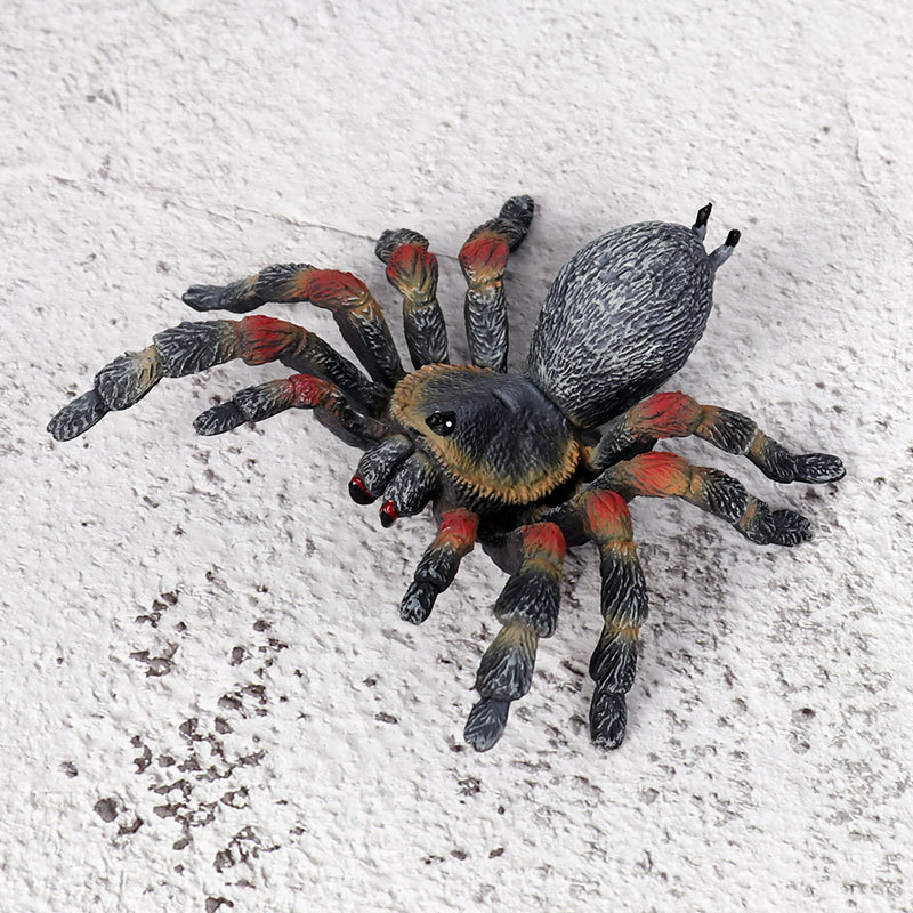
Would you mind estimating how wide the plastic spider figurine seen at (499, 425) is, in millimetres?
93 mm

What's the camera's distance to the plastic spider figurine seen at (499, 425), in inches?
9.3 in

